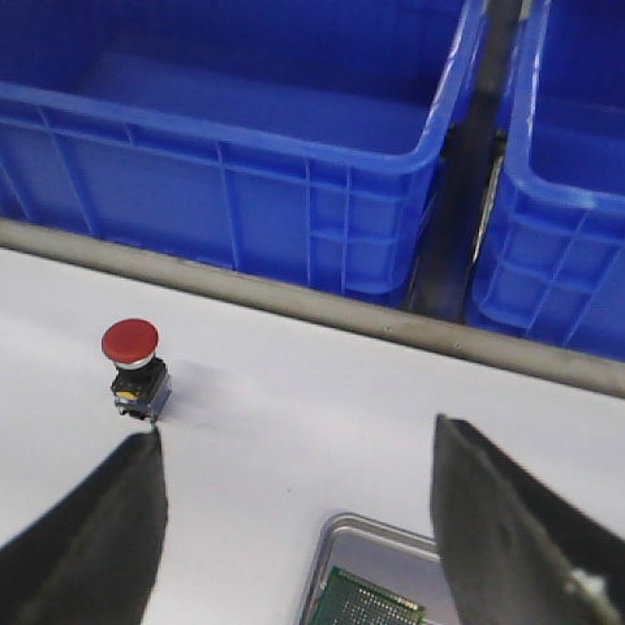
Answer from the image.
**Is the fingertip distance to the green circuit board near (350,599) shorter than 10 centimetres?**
no

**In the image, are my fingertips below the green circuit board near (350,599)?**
no

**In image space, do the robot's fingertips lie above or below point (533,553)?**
above

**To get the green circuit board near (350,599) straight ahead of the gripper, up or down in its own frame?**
down

